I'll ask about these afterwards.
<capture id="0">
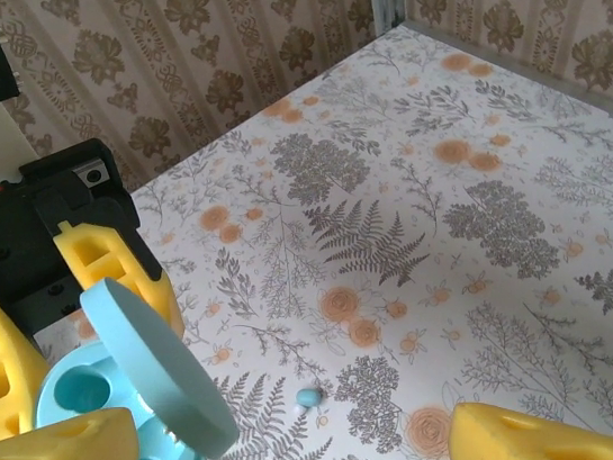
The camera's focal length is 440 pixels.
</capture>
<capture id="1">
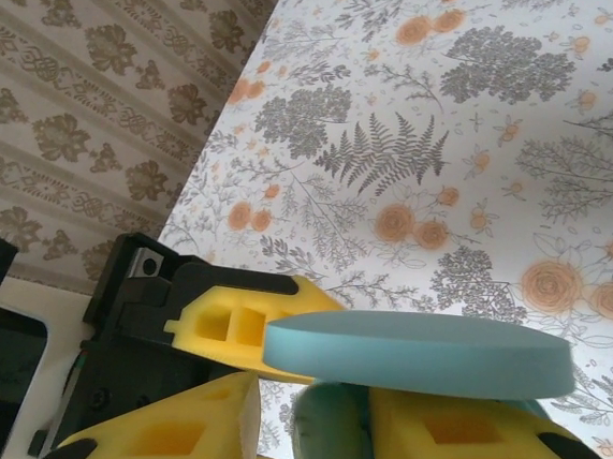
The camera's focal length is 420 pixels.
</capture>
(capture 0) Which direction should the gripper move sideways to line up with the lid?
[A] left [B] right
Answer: A
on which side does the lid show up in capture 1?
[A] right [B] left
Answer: A
